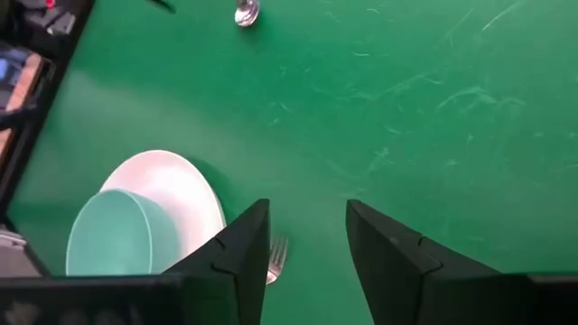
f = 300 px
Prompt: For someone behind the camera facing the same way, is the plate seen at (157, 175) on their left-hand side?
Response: Yes

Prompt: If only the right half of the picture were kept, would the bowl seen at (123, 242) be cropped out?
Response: Yes

